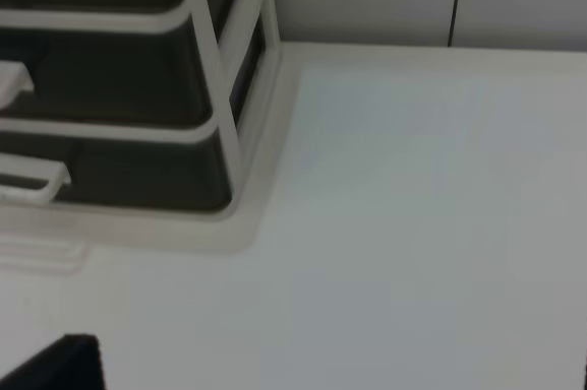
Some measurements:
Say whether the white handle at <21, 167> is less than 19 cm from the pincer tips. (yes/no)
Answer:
No
